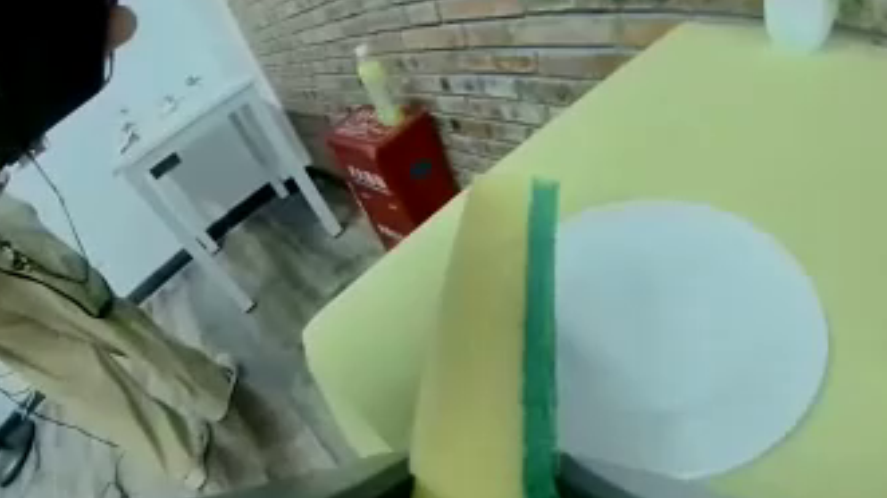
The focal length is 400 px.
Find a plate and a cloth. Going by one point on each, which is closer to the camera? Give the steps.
Plate: pixel (690, 327), depth ~ 17.1 cm
Cloth: pixel (472, 378), depth ~ 10.0 cm
Comparison: 10.0 < 17.1
Closer: cloth
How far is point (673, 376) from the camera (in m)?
0.158
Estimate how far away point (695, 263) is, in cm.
19.2
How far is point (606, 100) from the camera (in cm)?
35.5
